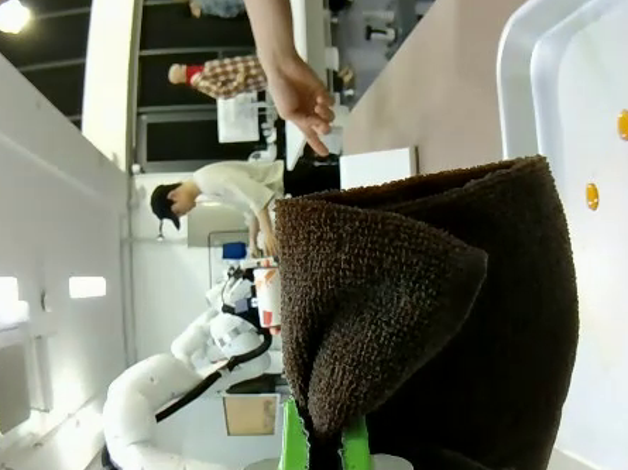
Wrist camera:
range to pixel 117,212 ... 567 centimeters.
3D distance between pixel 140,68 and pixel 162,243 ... 227 centimeters.
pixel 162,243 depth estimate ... 602 centimeters.
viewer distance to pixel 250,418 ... 313 centimeters.
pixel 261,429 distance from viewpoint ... 315 centimeters.
